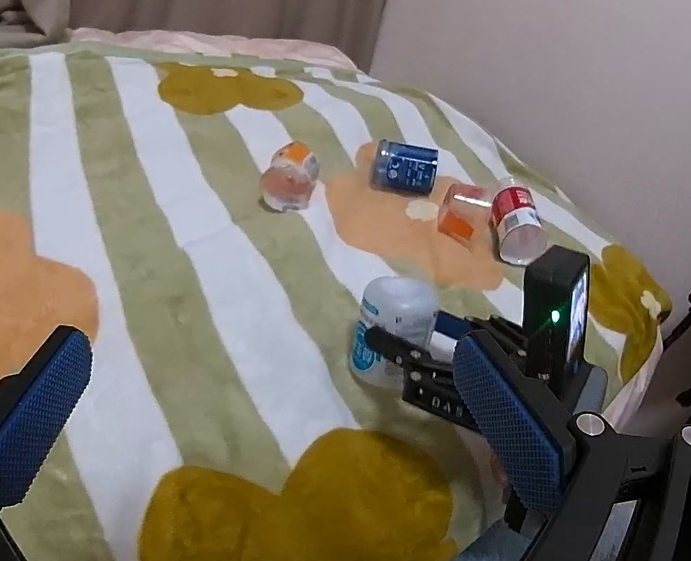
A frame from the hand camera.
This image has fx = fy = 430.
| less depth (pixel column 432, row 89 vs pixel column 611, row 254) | Pixel column 611, row 254. |
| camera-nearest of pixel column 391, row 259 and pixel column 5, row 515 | Pixel column 5, row 515. |
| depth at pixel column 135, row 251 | 14.2 inches. |
